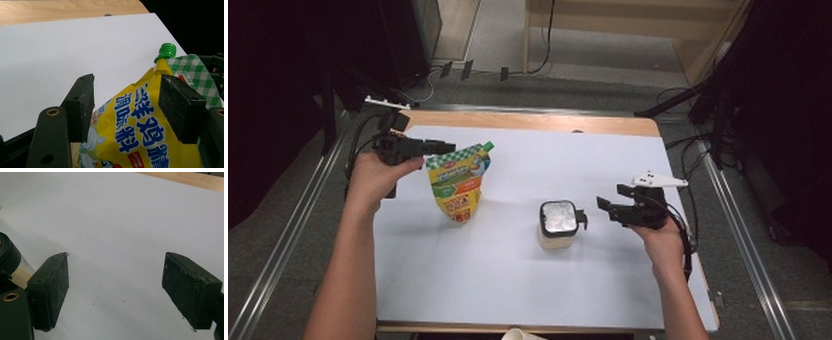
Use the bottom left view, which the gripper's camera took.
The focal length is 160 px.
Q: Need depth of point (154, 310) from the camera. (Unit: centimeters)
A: 17.0 centimeters
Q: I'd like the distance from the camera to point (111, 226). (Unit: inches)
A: 9.7 inches
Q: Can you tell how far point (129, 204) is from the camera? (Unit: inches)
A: 10.8 inches
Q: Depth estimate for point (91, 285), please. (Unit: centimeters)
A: 19.1 centimeters
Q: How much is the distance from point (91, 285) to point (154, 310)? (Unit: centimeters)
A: 7.3 centimeters
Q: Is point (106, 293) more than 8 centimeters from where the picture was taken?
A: Yes
